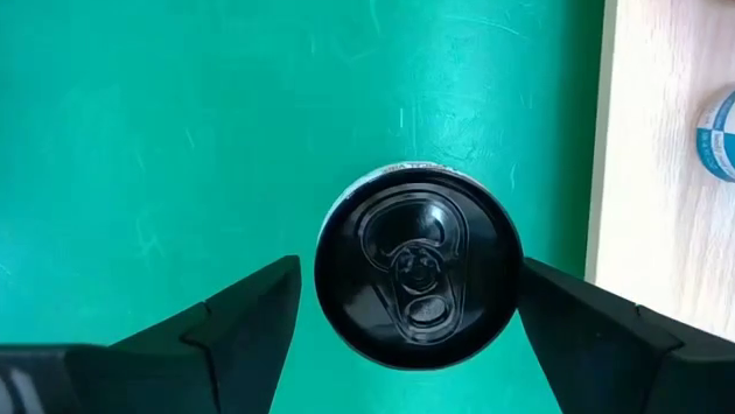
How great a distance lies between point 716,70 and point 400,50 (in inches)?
6.78

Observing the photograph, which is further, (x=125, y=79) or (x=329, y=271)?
(x=125, y=79)

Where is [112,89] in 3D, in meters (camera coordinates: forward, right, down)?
(0.246, -0.165, -0.077)

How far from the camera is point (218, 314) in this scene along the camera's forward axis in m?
0.069

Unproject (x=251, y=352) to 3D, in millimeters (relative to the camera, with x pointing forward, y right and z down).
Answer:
(73, -23, 28)

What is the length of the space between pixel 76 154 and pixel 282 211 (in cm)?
14.2

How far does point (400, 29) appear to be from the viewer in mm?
239

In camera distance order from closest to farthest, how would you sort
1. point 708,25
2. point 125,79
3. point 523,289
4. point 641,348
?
1. point 641,348
2. point 523,289
3. point 708,25
4. point 125,79

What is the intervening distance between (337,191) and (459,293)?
0.155 m

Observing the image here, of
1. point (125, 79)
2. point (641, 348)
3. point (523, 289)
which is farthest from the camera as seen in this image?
point (125, 79)

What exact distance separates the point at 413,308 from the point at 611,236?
158mm

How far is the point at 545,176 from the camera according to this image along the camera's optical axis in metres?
0.248

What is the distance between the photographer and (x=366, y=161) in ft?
0.816

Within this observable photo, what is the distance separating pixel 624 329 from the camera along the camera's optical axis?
0.211 ft

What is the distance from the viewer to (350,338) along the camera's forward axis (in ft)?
0.363

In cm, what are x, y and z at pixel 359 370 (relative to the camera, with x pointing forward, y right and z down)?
(26.2, -0.5, 11.4)

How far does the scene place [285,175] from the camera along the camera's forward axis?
25.0 centimetres

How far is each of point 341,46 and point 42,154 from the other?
21.0cm

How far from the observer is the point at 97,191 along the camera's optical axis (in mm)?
253

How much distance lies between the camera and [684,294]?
209 mm

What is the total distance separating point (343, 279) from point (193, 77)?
0.201 meters

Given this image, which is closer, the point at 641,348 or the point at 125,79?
the point at 641,348

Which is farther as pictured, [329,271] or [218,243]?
[218,243]
